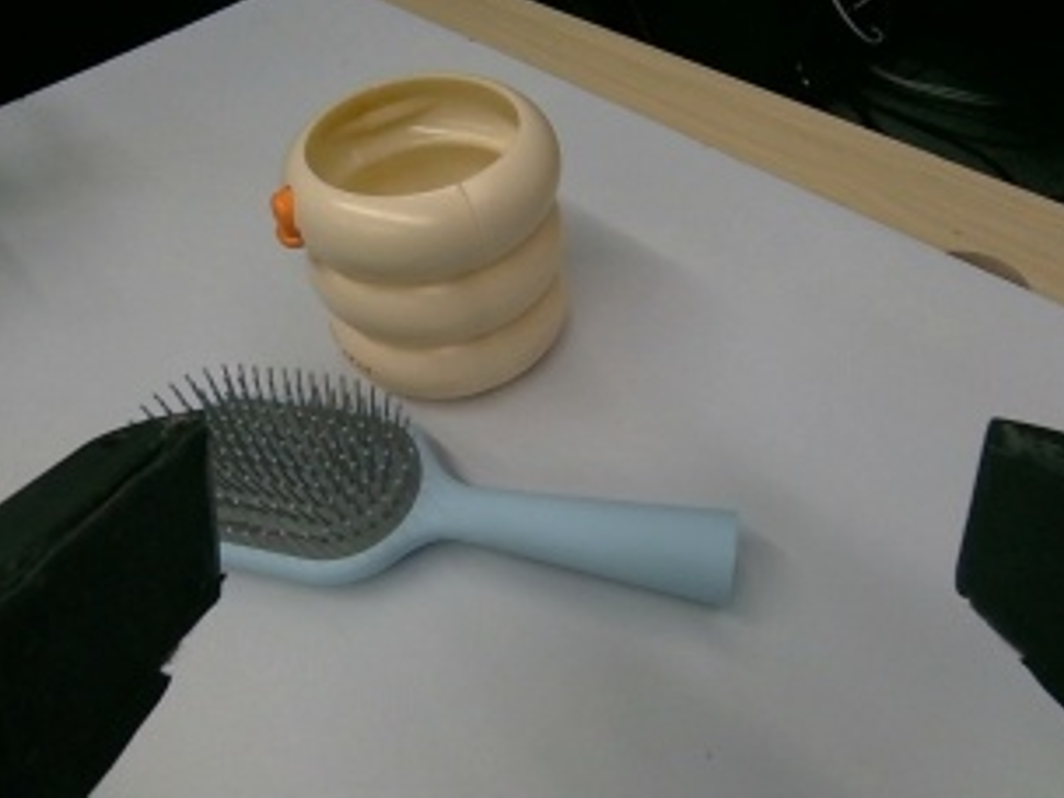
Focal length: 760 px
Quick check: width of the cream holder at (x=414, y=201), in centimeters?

10.1 cm

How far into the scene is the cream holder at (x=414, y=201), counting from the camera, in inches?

9.7 in, roughly.

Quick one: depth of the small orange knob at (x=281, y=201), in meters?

It's about 0.263 m away.

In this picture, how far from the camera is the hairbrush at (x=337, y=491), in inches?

Depth: 10.5 in.

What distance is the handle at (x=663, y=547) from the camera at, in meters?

0.240 m, roughly.

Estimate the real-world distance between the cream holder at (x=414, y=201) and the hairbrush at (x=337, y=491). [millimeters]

Around 104 mm.

